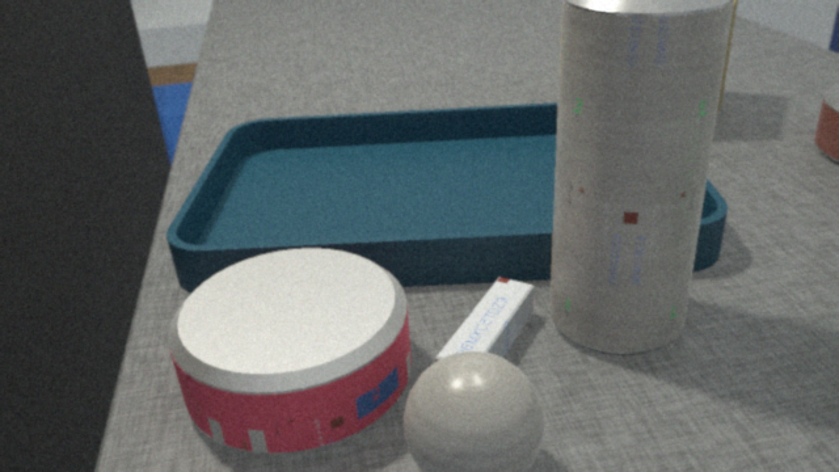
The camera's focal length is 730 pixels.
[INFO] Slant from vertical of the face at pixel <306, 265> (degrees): 90°
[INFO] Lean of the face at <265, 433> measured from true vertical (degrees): 0°
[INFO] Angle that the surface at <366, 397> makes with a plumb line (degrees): 0°
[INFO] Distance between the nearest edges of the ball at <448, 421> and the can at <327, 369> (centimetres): 1.6 cm
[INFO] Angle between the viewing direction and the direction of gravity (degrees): 60°
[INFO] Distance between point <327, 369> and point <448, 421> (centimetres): 4.7 cm
